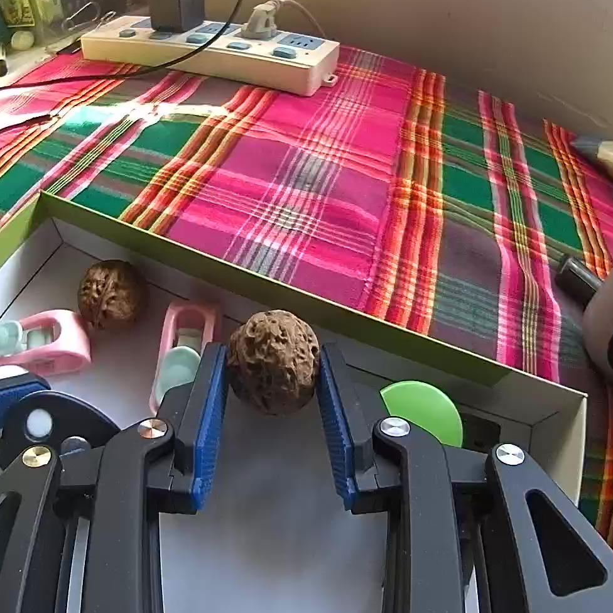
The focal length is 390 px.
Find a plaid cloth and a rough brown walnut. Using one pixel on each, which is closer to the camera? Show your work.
Plaid cloth: at (401, 195), depth ≈ 20.9 cm
Rough brown walnut: at (276, 350), depth ≈ 10.2 cm
Compare the depths: 10.2 < 20.9
Closer: rough brown walnut
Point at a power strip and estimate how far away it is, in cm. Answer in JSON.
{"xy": [296, 64], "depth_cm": 26.3}
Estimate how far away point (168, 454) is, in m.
0.074
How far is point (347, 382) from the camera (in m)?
0.095
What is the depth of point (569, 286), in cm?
16.9
